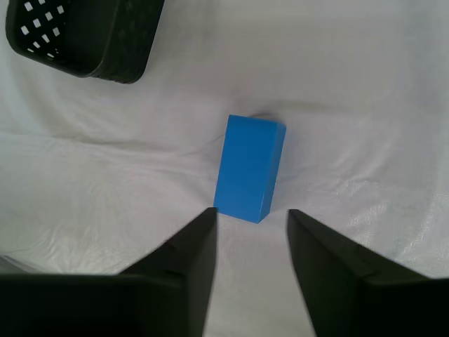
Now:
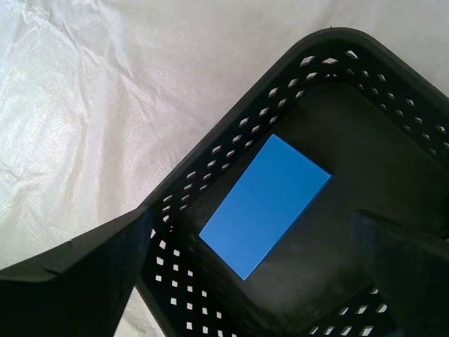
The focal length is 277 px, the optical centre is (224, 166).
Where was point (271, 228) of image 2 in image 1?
moved
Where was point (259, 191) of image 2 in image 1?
moved
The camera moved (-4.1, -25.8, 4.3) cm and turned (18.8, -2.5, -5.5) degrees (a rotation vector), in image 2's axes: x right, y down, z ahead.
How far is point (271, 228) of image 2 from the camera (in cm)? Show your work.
Same point in image 1: it moved, so can't triangulate
Depth by eye ≈ 25.3 cm
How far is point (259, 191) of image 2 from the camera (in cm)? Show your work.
Same point in image 1: it moved, so can't triangulate
Depth by eye ≈ 25.6 cm
